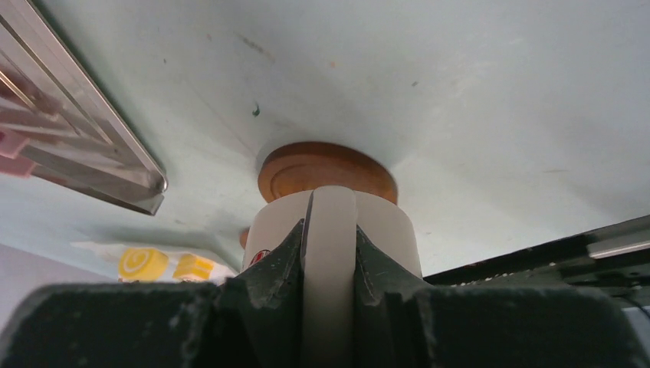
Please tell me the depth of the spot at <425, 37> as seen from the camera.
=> Depth: 0.149 m.
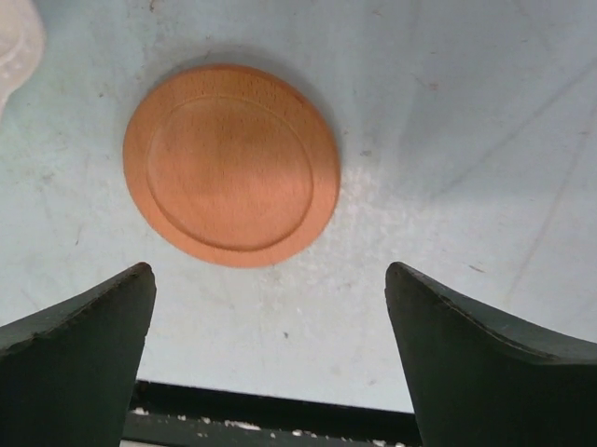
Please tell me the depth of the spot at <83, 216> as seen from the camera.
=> Depth: 0.188 m.
